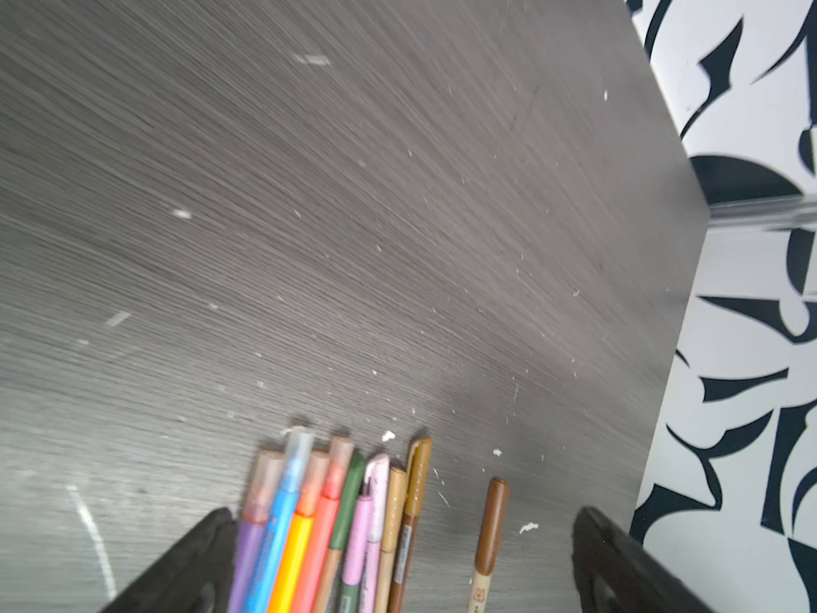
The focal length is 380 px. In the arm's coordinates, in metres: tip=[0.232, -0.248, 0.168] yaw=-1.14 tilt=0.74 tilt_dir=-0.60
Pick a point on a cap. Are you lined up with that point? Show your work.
Cap: at (269, 461)
Going straight down, the gripper lands at: (231, 389)
Error right in the image ≈ 0.016 m
Error up in the image ≈ -0.040 m
Image right, in the arm's axes = (cos(yaw), sin(yaw)) = (cos(-1.14), sin(-1.14)) = (0.418, -0.909)
Image up, in the arm's axes = (-sin(yaw), cos(yaw)) = (0.909, 0.418)
Move = error right · image right + error up · image up = 0.016 · (0.418, -0.909) + (-0.040) · (0.909, 0.418) = (-0.030, -0.031) m
Goal = tip + move = (0.232, -0.248) + (-0.030, -0.031) = (0.202, -0.279) m
Length of the move = √((-0.030)² + (-0.031)²) = 0.043 m
Lined up (within 0.02 m)? 0.043 ≥ 0.02, so no
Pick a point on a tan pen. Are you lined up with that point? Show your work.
Tan pen: at (399, 480)
Going straight down, the gripper lands at: (231, 389)
Error right in the image ≈ 0.111 m
Error up in the image ≈ -0.082 m
Image right, in the arm's axes = (cos(yaw), sin(yaw)) = (cos(-1.14), sin(-1.14)) = (0.418, -0.909)
Image up, in the arm's axes = (-sin(yaw), cos(yaw)) = (0.909, 0.418)
Move = error right · image right + error up · image up = 0.111 · (0.418, -0.909) + (-0.082) · (0.909, 0.418) = (-0.028, -0.135) m
Goal = tip + move = (0.232, -0.248) + (-0.028, -0.135) = (0.204, -0.383) m
Length of the move = √((-0.028)² + (-0.135)²) = 0.138 m
Lined up (within 0.02 m)? 0.138 ≥ 0.02, so no
